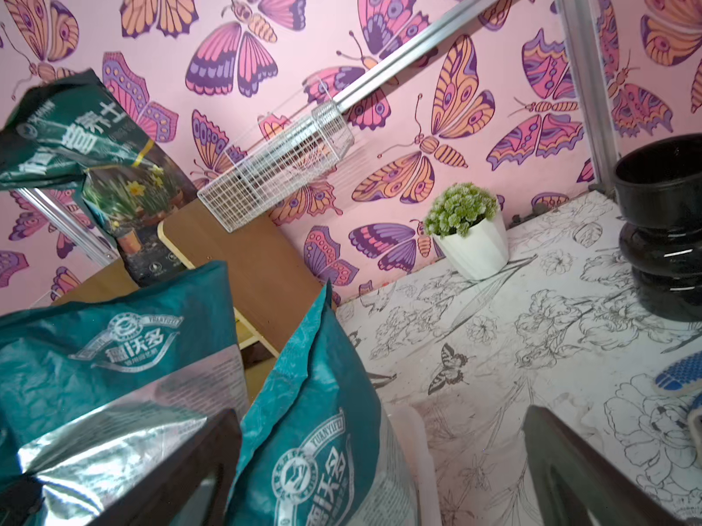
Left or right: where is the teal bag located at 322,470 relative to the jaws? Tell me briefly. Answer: I'd say left.
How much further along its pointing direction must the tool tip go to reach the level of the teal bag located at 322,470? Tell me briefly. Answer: Around 0.033 meters to go.
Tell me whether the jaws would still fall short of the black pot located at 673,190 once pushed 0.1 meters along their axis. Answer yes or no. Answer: yes
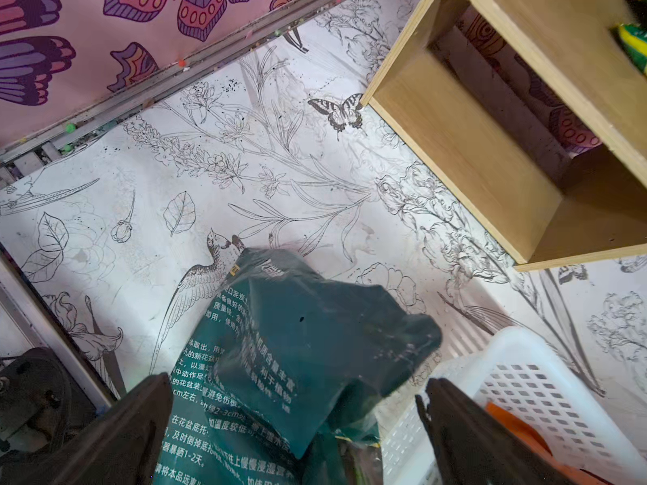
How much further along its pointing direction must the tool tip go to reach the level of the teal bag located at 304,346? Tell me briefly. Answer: Around 0.022 meters to go.
